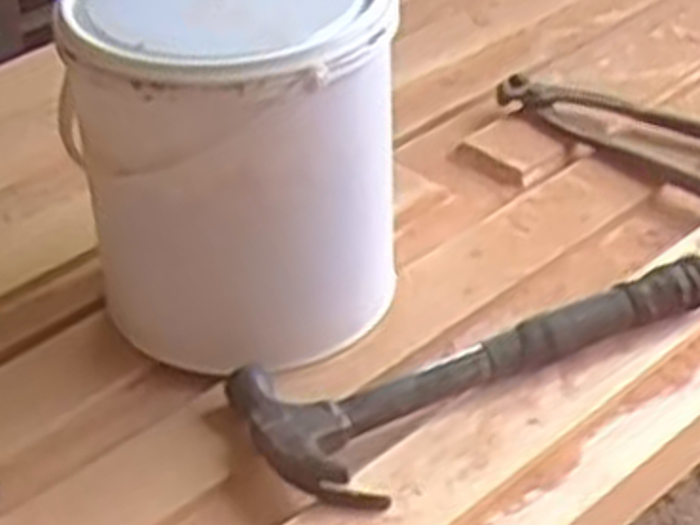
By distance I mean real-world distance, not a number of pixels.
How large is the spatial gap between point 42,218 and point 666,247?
1.350 ft

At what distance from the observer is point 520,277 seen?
838 millimetres

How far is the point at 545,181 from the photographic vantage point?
93.1 centimetres

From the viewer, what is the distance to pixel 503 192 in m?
0.918

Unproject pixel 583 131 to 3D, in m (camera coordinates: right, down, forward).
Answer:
(0.167, -0.094, 0.974)

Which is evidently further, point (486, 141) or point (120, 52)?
point (486, 141)

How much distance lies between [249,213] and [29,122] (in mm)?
342

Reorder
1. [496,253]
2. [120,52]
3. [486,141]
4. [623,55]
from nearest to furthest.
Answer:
1. [120,52]
2. [496,253]
3. [486,141]
4. [623,55]

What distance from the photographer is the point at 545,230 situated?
0.877 metres

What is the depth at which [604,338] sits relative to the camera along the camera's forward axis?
76.6 cm

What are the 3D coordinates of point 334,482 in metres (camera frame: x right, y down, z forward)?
(-0.008, 0.110, 0.670)

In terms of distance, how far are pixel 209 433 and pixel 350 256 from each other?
124mm

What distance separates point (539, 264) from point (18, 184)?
358 millimetres

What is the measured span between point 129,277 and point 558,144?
36.1cm

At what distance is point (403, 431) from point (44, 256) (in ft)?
0.954

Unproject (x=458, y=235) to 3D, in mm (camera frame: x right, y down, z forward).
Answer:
(70, -17, 874)

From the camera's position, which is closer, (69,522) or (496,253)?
(69,522)

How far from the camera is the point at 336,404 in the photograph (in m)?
0.711

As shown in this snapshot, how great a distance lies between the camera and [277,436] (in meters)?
0.676

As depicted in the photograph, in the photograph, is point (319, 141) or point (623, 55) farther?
point (623, 55)

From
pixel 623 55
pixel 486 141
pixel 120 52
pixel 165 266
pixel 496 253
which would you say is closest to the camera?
pixel 120 52

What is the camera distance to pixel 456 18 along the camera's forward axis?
3.680 feet

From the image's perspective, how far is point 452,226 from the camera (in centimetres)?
88.0
